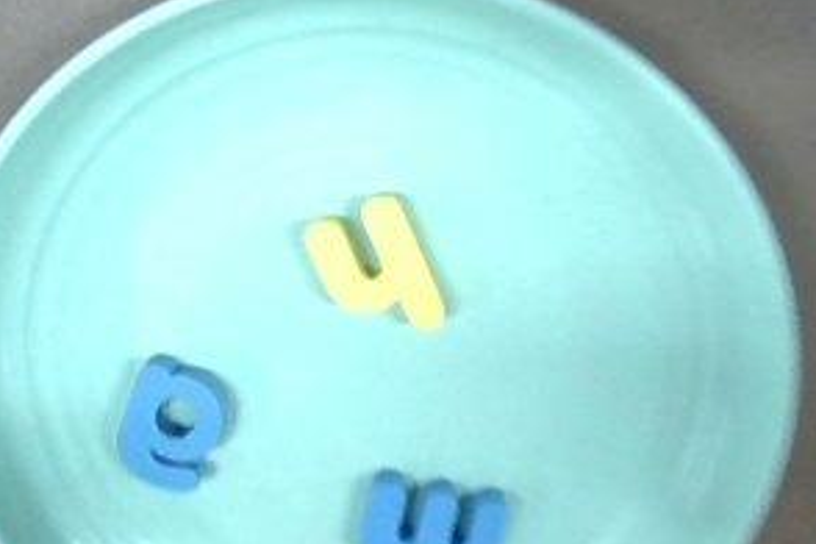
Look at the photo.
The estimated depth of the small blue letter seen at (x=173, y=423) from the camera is 27 centimetres.
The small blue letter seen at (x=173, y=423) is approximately 2 centimetres in width.
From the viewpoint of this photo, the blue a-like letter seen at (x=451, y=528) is 29 centimetres away.
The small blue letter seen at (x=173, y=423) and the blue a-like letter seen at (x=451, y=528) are 8 centimetres apart.
